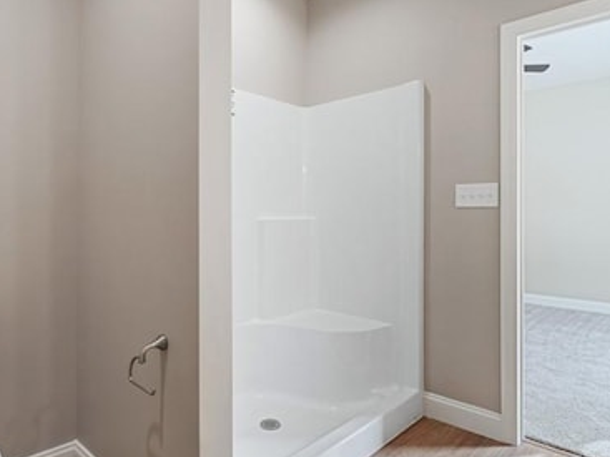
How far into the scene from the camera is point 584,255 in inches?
213

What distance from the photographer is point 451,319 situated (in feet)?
8.02

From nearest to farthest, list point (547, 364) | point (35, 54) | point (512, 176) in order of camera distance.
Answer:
point (35, 54)
point (512, 176)
point (547, 364)

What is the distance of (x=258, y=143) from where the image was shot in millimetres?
2726

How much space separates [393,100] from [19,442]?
2537mm

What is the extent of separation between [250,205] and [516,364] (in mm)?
1678

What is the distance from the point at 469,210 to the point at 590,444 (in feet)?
4.30

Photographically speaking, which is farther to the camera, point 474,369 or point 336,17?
point 336,17

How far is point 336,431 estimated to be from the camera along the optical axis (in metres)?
2.03

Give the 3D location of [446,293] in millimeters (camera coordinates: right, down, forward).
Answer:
(775, 357, 2462)

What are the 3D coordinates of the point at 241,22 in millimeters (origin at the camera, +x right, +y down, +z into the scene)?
(-394, -1262, 2571)

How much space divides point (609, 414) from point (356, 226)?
1.80m

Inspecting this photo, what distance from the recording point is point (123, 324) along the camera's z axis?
1597 mm

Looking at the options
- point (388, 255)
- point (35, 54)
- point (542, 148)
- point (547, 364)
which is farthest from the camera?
point (542, 148)

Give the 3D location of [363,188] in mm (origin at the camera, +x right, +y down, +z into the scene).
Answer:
(359, -258, 2766)

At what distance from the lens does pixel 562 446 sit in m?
2.26

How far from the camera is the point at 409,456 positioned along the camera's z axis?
213 cm

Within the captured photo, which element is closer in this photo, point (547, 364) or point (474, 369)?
point (474, 369)

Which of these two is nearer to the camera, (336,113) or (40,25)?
(40,25)

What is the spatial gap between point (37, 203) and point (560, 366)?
374 centimetres

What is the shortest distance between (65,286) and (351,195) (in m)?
1.75

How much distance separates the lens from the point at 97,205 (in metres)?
1.74

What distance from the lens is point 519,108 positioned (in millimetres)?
2190
